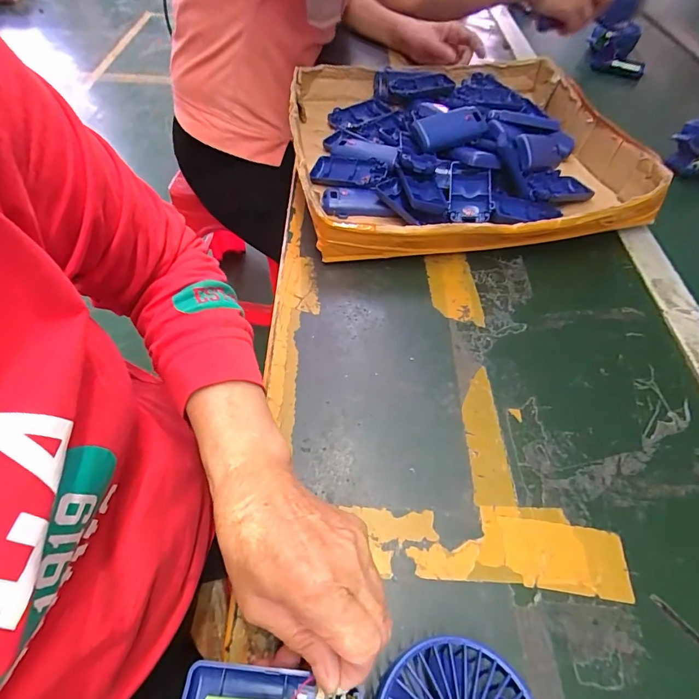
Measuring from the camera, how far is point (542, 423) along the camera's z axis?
35.0cm

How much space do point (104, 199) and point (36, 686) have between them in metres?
0.28

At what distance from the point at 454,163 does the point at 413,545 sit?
1.347ft

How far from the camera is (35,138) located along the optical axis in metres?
0.19

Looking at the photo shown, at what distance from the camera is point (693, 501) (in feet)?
1.03

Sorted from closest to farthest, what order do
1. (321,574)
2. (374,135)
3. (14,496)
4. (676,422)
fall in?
1. (14,496)
2. (321,574)
3. (676,422)
4. (374,135)

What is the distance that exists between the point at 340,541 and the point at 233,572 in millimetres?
59

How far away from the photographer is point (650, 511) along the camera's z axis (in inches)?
12.24

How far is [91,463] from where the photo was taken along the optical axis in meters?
0.22

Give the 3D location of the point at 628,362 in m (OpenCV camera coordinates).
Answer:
(0.262, 0.013, 0.387)

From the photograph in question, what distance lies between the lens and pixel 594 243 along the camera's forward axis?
1.562 ft

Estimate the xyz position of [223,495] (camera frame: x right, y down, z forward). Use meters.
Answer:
(-0.072, 0.084, 0.237)

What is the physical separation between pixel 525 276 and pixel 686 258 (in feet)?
1.30

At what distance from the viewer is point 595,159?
1.739 feet

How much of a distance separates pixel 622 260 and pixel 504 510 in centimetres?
32.7

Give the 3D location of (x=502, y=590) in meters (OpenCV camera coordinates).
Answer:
(0.103, 0.163, 0.277)

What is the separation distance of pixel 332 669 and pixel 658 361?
380 mm

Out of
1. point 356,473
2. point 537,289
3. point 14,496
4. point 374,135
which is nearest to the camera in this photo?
point 14,496

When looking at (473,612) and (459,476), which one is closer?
(473,612)

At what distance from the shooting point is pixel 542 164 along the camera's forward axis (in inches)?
20.08

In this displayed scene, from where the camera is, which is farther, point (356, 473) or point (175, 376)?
point (356, 473)

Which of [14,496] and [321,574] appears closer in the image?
[14,496]

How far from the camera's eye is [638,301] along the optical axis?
1.403 feet
